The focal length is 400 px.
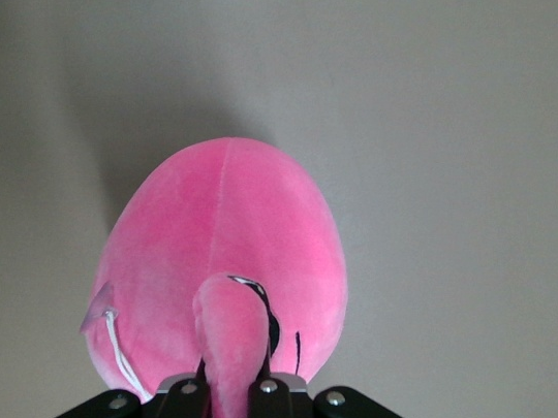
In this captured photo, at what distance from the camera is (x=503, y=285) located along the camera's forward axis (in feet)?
1.253

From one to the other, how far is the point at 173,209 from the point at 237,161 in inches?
1.69

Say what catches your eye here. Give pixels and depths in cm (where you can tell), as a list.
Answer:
- narrow pink nub [231,359]: 12.5 cm
- small white string tag [118,345]

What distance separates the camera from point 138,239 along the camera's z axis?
0.621 ft

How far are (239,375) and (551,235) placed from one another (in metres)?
0.375

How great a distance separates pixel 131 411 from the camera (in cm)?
10.7

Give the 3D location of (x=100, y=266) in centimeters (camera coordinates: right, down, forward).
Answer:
(-8.7, 2.8, 19.2)

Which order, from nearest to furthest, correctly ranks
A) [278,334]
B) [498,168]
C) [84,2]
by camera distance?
[278,334] → [84,2] → [498,168]

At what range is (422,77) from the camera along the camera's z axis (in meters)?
0.359

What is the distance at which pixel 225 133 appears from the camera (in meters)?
0.348

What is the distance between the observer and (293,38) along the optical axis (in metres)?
0.347

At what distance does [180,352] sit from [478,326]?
1.069 ft

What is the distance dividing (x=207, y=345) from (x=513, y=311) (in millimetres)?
357

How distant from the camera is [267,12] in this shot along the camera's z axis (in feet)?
1.126

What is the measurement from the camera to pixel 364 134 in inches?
14.13

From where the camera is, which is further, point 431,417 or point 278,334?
point 431,417

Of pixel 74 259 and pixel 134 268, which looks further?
pixel 74 259

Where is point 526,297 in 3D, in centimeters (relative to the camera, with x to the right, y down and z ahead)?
(23.5, 8.5, 38.5)
